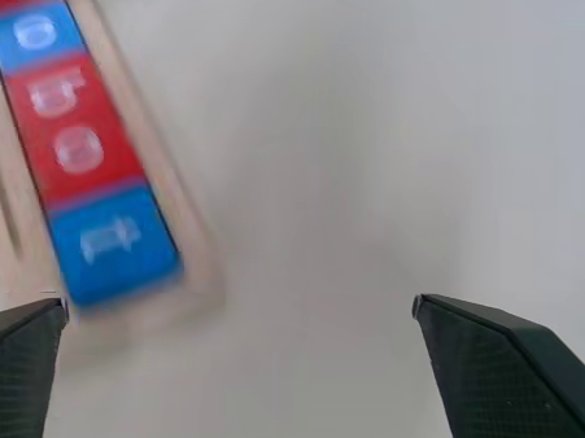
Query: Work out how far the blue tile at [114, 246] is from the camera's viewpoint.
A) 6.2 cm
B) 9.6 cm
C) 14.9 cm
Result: C) 14.9 cm
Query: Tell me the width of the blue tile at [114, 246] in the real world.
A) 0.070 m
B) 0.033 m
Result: B) 0.033 m
